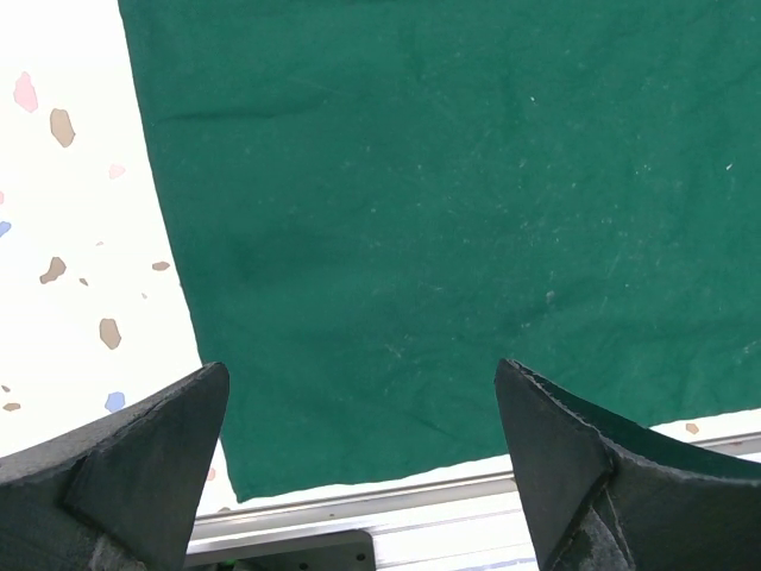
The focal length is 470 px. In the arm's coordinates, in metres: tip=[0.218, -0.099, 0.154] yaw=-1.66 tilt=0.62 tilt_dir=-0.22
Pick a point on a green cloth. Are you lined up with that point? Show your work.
Green cloth: pixel (416, 190)
Spot straight below the gripper: (350, 277)
Offset right in the image ≈ 0.041 m
Offset up in the image ≈ 0.052 m
Image right, in the arm's axes = (cos(yaw), sin(yaw)) = (cos(-1.66), sin(-1.66)) = (-0.089, -0.996)
Image up, in the arm's axes = (-sin(yaw), cos(yaw)) = (0.996, -0.089)
Move = offset right * image right + offset up * image up = 0.041 * (-0.089, -0.996) + 0.052 * (0.996, -0.089) = (0.048, -0.045) m
New position = tip + move = (0.218, -0.099) + (0.048, -0.045) = (0.266, -0.144) m
Length of the move = sqrt(0.048^2 + (-0.045)^2) = 0.066 m
Lined up (within 0.02 m)? 0.066 >= 0.02, so no
